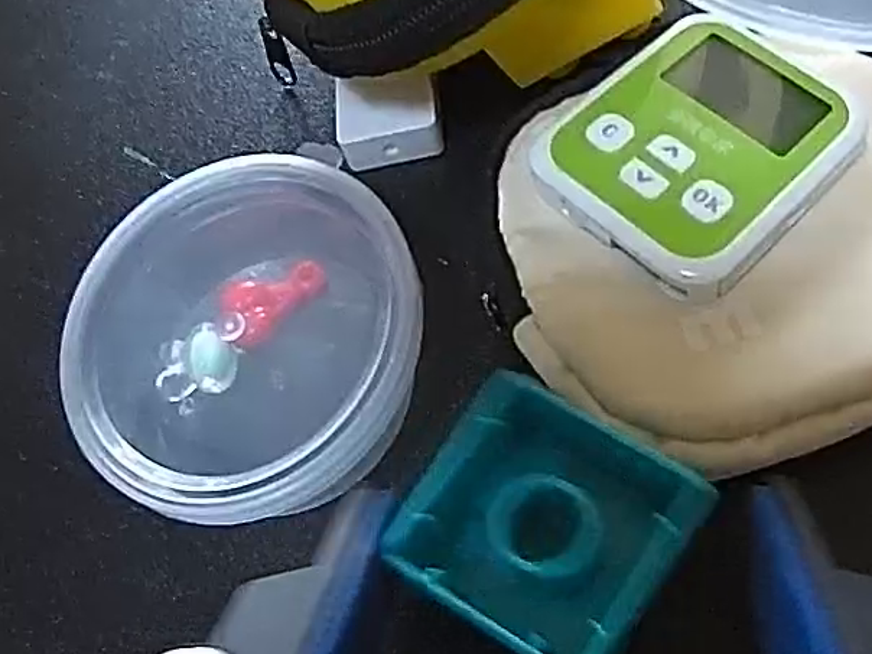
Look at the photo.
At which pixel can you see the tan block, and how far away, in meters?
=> No tan block in view, so I can't say.
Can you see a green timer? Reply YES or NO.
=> YES
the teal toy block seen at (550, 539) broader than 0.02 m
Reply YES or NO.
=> YES
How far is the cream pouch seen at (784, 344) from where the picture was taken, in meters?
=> The range from the camera to the cream pouch seen at (784, 344) is 0.123 m.
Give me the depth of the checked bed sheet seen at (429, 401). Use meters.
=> I'd need a view that shows the checked bed sheet, and this one doesn't.
